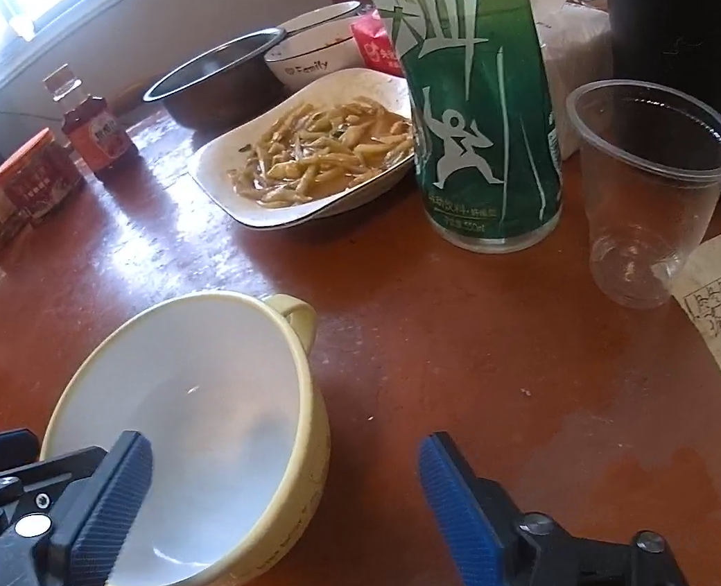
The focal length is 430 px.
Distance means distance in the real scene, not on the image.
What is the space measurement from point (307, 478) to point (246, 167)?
23.7 cm

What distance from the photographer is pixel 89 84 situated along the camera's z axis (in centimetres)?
101.3

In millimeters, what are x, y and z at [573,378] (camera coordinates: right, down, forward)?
(80, 30, 143)

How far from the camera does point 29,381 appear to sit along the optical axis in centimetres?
22.7

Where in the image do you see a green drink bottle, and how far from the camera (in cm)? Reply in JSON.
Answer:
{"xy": [478, 78], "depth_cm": 13.1}

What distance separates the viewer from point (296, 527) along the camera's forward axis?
100mm

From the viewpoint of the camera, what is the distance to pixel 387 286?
197 mm

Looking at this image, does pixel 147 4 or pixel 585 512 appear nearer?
pixel 585 512

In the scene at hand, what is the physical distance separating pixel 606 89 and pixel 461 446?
14.3 centimetres

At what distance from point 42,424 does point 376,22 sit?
1.168 ft

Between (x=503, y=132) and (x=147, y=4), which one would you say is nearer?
(x=503, y=132)

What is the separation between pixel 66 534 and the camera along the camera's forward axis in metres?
0.055

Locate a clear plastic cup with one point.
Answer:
[645, 182]

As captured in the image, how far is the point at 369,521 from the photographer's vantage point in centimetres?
12.8

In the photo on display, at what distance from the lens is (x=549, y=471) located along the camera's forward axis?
4.85 inches

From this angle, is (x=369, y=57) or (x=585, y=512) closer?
(x=585, y=512)

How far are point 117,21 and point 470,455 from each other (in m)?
1.375

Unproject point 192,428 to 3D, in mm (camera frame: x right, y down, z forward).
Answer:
(-67, 55, 156)

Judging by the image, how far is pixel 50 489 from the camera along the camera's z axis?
9.7 cm
